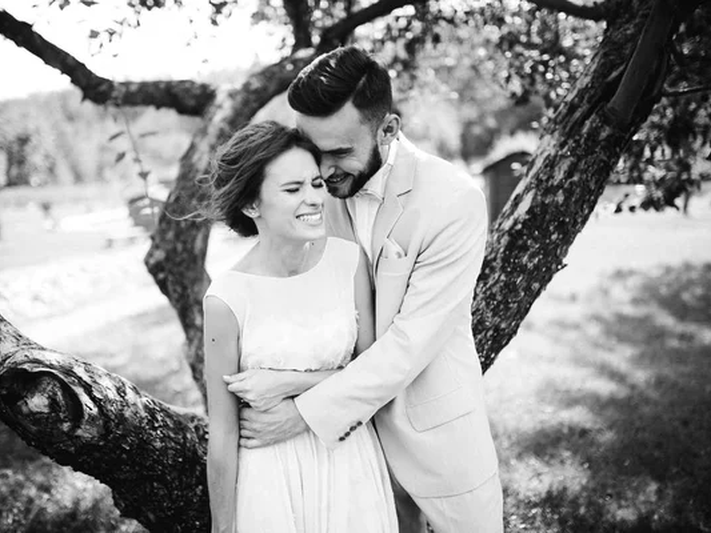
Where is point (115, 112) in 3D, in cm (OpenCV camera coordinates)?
(-168, -107, 442)

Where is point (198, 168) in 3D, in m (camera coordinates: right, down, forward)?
(-1.01, -0.63, 4.09)

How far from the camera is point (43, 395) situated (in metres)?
2.04

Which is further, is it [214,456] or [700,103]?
[700,103]

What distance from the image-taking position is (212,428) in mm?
2277

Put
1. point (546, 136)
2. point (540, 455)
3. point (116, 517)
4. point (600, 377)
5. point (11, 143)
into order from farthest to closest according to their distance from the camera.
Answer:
point (11, 143) > point (600, 377) > point (540, 455) > point (116, 517) > point (546, 136)

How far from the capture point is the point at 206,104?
4737mm

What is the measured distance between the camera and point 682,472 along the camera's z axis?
4.53 m

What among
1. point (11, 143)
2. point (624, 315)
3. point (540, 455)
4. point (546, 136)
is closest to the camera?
point (546, 136)

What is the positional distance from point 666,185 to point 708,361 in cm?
295

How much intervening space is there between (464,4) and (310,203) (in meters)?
3.98

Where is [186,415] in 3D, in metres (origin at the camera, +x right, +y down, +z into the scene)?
(-0.71, 0.63, 2.68)

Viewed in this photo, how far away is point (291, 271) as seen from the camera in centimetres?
247

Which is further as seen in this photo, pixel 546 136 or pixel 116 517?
pixel 116 517

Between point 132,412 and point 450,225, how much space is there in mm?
1353

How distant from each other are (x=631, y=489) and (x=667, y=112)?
2974mm

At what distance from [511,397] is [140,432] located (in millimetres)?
4629

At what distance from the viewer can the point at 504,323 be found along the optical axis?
10.2 ft

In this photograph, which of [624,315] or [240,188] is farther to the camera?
[624,315]

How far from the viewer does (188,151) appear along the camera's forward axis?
428cm

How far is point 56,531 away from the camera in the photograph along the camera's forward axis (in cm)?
409

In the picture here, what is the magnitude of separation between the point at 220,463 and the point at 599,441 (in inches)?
151

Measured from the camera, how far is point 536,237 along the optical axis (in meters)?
3.05
